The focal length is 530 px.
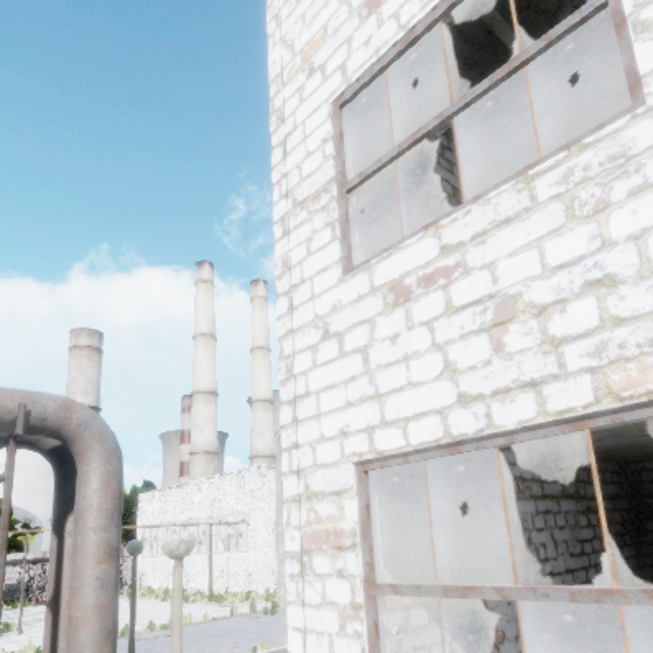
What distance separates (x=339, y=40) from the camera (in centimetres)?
637

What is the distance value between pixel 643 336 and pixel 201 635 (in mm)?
20542

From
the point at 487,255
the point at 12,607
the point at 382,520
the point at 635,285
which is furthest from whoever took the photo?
the point at 12,607

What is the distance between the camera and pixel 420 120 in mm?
9339

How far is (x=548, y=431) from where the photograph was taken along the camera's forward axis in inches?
134

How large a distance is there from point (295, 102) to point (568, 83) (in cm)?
622

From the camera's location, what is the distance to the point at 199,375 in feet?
179

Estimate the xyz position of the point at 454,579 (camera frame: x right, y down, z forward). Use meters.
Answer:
(1.65, 3.26, 6.27)

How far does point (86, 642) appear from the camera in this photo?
6.24 m

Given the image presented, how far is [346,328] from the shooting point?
5210 mm

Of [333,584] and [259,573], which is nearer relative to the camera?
[333,584]

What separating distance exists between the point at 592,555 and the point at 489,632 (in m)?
3.74

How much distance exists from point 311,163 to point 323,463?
3.38 metres

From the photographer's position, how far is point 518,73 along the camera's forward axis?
445 centimetres

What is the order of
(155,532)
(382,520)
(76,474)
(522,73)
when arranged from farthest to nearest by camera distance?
1. (155,532)
2. (76,474)
3. (382,520)
4. (522,73)

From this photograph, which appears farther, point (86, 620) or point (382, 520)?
point (86, 620)

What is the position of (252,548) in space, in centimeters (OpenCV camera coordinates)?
(-452, 1368, 3097)

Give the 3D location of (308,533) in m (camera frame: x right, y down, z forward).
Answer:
(-0.18, 2.05, 4.96)

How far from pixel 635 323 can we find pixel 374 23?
171 inches

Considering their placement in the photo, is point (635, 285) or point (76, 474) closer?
point (635, 285)

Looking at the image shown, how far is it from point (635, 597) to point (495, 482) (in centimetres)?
493

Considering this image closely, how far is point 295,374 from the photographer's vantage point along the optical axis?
224 inches

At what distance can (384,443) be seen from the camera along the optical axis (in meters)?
4.48
